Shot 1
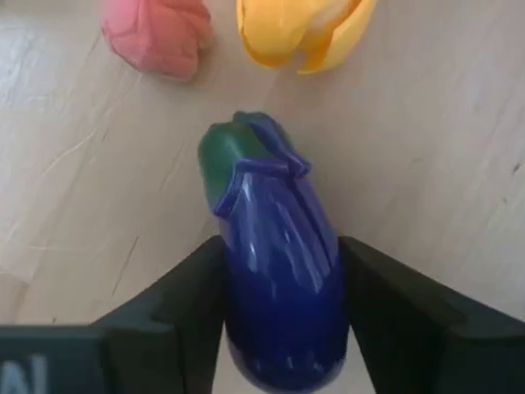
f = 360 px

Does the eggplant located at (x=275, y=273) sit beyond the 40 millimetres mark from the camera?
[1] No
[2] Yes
2
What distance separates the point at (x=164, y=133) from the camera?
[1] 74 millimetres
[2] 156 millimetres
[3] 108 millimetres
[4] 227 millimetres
3
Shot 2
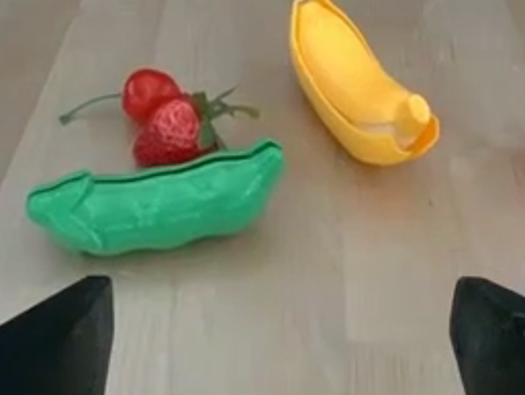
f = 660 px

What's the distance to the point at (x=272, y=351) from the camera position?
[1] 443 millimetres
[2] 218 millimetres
2
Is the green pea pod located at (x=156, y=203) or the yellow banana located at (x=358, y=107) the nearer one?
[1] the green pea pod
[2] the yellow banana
1
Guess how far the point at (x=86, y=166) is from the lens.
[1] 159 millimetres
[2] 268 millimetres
2
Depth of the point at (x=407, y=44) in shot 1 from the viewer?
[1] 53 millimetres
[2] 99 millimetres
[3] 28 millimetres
2
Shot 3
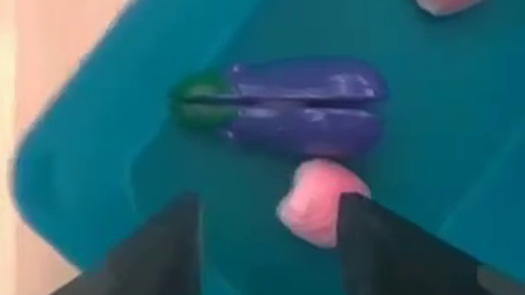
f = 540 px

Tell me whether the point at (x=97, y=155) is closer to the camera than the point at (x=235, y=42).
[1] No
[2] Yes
2
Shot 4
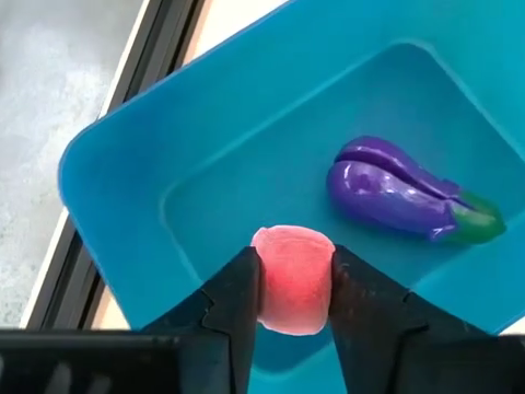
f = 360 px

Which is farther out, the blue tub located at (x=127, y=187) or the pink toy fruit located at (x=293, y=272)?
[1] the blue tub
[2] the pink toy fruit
1
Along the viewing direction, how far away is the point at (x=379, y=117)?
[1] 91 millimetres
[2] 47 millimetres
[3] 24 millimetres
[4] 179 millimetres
4
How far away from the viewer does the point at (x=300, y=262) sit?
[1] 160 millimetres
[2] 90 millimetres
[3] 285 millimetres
2
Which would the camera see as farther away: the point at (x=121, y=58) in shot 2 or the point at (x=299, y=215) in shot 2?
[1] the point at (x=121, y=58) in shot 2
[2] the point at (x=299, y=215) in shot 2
1
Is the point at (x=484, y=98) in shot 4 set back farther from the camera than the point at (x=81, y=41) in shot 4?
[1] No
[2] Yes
1
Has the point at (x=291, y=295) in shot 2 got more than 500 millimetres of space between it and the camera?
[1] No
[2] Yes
1
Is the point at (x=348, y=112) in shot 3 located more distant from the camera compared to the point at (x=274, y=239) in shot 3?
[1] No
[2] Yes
1
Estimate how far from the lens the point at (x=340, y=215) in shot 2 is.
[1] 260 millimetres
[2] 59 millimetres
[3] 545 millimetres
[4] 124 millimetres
1
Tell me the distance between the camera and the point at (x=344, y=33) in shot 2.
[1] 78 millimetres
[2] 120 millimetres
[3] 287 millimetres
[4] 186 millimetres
3
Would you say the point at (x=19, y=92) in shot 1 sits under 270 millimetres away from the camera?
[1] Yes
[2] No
1
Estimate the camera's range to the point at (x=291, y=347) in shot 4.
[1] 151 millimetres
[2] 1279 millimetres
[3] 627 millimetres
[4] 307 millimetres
1
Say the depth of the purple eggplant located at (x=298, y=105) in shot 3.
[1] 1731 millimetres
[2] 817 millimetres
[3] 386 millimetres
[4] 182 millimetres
4
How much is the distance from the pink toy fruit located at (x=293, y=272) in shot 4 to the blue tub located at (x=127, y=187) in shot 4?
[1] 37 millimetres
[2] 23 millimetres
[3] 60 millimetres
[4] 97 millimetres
4
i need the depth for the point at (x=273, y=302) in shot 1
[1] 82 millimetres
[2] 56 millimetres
1
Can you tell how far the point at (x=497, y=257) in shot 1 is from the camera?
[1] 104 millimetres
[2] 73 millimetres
1
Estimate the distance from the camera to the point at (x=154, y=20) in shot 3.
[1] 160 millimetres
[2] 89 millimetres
1
